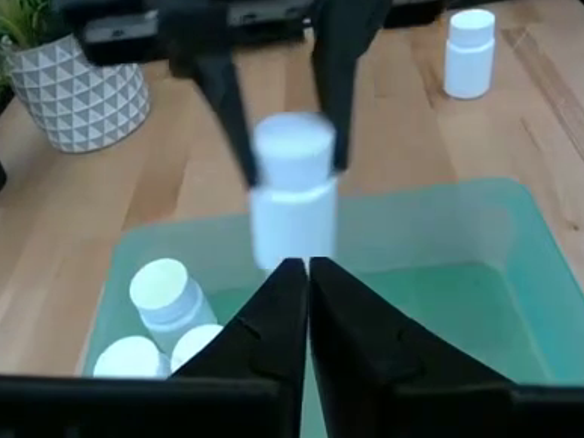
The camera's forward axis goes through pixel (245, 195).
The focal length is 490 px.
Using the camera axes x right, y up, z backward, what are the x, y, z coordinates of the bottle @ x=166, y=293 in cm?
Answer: (-4.5, -5.6, -28.1)
